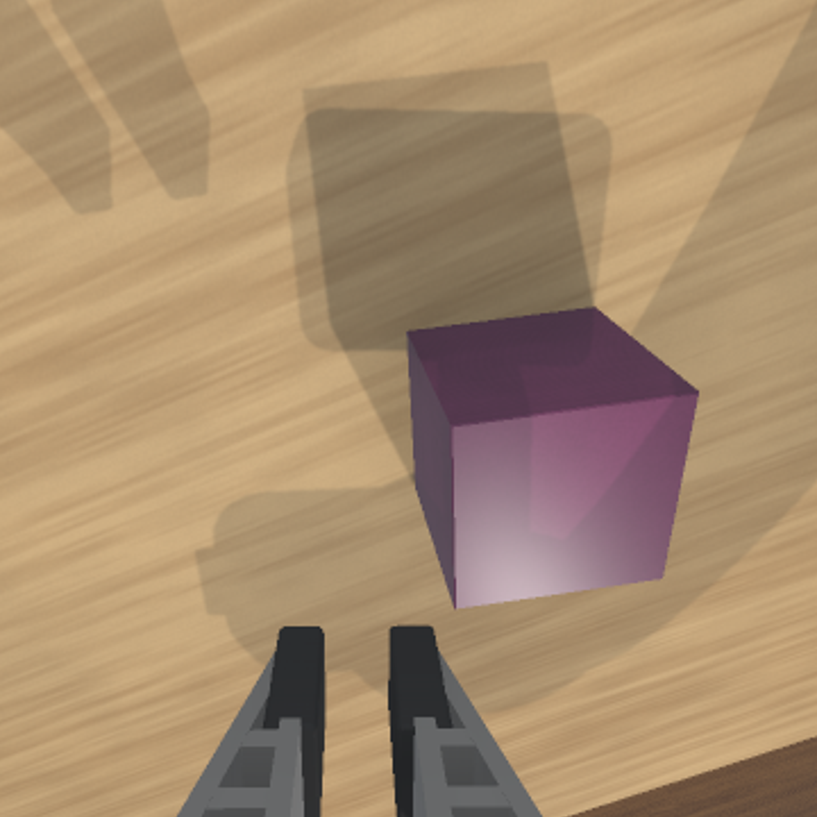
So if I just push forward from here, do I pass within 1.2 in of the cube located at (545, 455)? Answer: no
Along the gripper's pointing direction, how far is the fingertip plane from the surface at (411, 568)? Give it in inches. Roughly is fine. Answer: about 3 in
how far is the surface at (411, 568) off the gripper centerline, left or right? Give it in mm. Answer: right 16 mm
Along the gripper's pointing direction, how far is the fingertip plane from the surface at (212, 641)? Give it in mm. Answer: about 70 mm
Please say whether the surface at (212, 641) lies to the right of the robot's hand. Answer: no
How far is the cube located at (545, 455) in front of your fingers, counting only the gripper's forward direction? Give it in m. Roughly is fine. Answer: about 0.02 m
